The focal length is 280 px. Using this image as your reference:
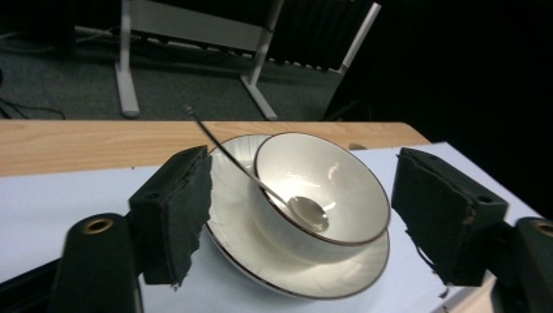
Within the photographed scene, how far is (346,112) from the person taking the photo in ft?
5.16

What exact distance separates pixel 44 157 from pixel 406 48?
1.47 m

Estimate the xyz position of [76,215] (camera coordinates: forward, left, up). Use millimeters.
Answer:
(202, 144, -42)

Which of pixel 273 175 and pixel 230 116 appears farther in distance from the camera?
pixel 230 116

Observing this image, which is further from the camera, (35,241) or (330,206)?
(330,206)

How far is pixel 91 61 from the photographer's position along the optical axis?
4.831ft

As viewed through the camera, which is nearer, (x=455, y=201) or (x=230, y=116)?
(x=455, y=201)

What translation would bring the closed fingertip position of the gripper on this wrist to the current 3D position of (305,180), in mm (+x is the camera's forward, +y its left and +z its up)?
(147, -17, -14)

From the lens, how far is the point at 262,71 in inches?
85.97

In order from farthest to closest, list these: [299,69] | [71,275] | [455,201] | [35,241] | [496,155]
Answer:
[299,69] > [496,155] > [35,241] > [455,201] > [71,275]

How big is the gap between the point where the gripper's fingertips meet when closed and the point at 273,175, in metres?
0.12

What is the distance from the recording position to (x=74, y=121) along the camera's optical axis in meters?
0.30

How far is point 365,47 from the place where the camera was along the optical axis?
1.45 metres

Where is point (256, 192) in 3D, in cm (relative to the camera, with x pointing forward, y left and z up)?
(19.6, 1.4, -2.4)

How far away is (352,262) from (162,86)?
152.6cm

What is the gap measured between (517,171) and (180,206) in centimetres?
123.4

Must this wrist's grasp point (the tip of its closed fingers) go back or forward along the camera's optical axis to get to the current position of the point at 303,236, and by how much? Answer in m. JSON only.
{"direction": "forward", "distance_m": 0.065}

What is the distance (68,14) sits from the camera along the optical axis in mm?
1208

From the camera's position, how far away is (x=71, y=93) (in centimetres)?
124.2

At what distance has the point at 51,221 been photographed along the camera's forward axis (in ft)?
0.63

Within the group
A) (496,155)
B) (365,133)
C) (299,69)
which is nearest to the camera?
(365,133)

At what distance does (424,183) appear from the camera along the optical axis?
0.297 feet

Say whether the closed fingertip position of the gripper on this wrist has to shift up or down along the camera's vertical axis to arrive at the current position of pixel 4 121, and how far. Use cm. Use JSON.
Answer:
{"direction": "up", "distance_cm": 4.0}

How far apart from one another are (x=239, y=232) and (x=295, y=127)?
25.9cm

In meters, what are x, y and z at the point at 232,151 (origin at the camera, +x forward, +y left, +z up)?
(0.276, 0.042, 0.005)

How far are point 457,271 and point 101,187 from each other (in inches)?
9.56

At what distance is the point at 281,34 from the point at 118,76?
1279 mm
